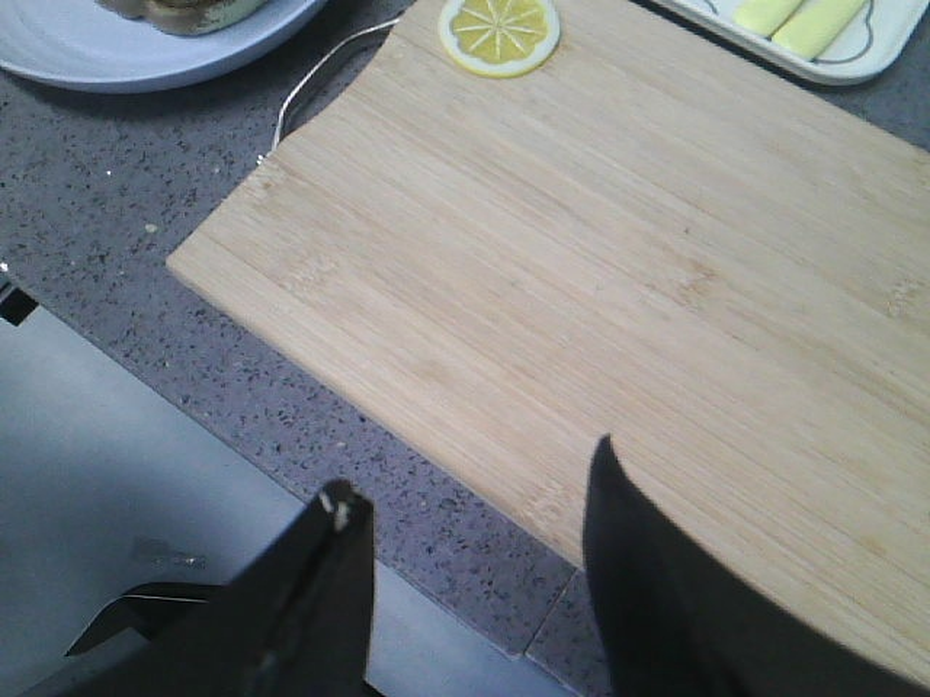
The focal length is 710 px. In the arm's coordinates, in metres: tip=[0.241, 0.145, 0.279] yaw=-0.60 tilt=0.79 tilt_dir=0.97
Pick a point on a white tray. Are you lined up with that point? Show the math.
White tray: pixel (874, 39)
Where the gripper would land, going straight down: (479, 604)
Error right in the image: about 0.203 m
Error up in the image: about 0.263 m
Image right, in the arm's axes = (cos(yaw), sin(yaw)) = (cos(-0.60), sin(-0.60)) = (0.825, -0.565)
Image up, in the arm's axes = (-sin(yaw), cos(yaw)) = (0.565, 0.825)
Move = error right * image right + error up * image up = 0.203 * (0.825, -0.565) + 0.263 * (0.565, 0.825) = (0.316, 0.102) m
Target = tip + move = (0.241, 0.145) + (0.316, 0.102) = (0.557, 0.247) m
Length of the move = sqrt(0.316^2 + 0.102^2) = 0.332 m
Lined up (within 0.02 m)? 0.332 >= 0.02, so no
